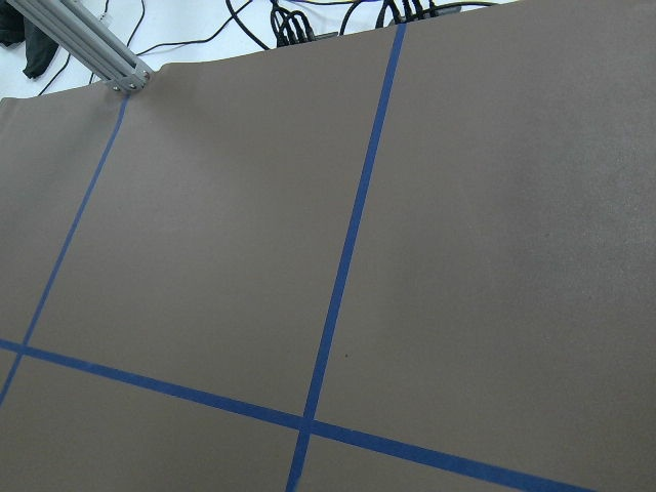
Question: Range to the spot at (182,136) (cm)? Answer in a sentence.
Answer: The spot at (182,136) has a depth from the camera of 57.8 centimeters.

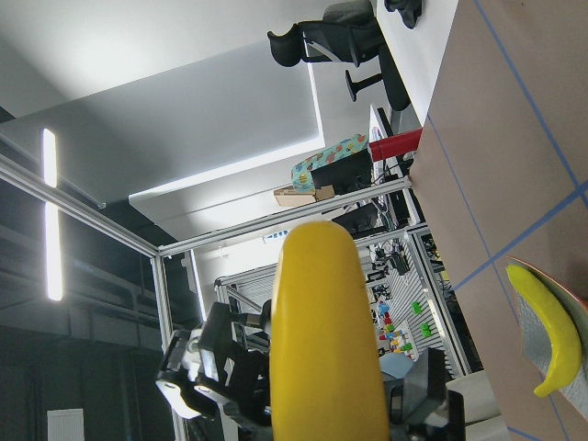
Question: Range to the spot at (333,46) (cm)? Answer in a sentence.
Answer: The spot at (333,46) has a depth from the camera of 282.8 centimeters.

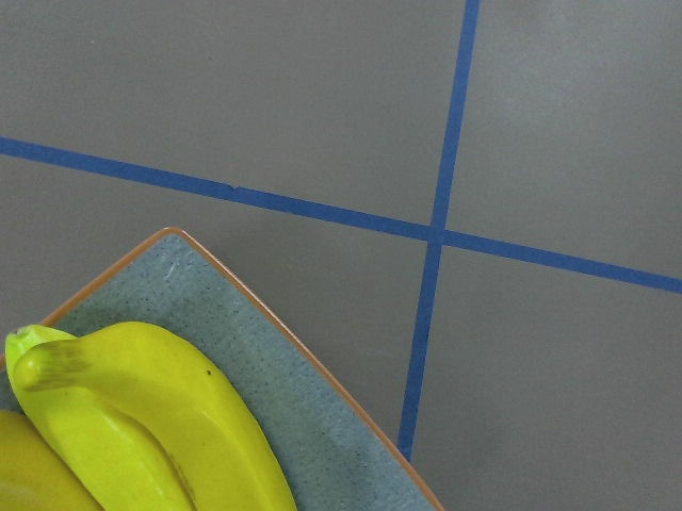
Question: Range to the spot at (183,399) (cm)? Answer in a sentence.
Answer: The spot at (183,399) has a depth from the camera of 22.2 centimeters.

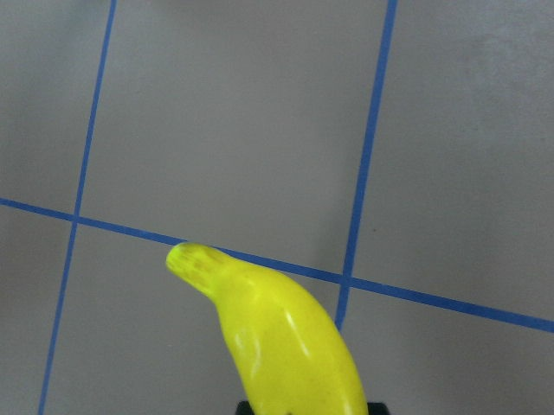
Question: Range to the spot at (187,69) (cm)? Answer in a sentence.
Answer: The spot at (187,69) has a depth from the camera of 51.9 centimeters.

